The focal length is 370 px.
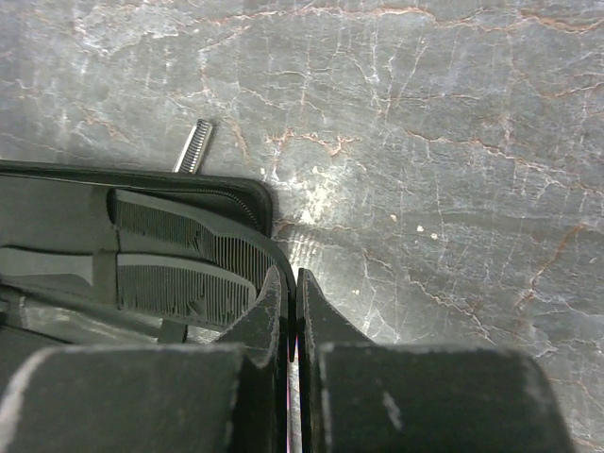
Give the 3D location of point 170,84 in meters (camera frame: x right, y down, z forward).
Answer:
(-0.081, -0.090, 0.230)

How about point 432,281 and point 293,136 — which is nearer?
point 432,281

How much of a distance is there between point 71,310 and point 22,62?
0.200m

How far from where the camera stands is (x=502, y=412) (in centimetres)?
3.1

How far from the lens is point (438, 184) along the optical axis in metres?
0.170

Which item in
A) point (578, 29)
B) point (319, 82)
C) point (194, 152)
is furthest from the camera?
point (194, 152)

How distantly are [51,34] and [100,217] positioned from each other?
0.159 metres

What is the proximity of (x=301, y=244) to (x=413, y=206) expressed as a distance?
6.2cm

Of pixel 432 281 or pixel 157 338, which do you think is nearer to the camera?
pixel 432 281

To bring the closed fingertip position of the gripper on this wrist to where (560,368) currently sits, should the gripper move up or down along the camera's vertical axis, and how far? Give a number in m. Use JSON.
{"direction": "down", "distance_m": 0.039}

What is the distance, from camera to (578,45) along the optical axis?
0.146 meters

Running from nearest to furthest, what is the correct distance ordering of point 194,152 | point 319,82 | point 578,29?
point 578,29 → point 319,82 → point 194,152

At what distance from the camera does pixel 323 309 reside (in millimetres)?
102

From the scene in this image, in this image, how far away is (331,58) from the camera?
7.36 inches

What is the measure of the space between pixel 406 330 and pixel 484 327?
1.37 inches

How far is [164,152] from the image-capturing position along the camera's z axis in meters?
0.235

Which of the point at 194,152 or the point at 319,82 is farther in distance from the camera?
the point at 194,152

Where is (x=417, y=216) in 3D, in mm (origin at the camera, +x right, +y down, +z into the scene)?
(55, -5, 174)

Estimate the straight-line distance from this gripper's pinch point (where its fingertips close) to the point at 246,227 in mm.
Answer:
55

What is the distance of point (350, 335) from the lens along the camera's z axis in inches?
3.33

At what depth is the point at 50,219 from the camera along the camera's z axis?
24.1cm

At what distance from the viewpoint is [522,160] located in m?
0.156

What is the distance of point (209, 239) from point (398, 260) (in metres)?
0.100

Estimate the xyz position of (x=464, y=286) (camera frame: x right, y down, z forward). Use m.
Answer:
(0.075, 0.027, 0.168)

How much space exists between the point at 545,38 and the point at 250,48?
0.142 meters

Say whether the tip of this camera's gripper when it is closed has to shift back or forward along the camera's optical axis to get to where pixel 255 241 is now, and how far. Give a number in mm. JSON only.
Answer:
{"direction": "forward", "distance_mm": 39}

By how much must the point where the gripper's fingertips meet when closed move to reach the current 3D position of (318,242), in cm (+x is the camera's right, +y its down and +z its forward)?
(1.2, -1.3, 4.6)
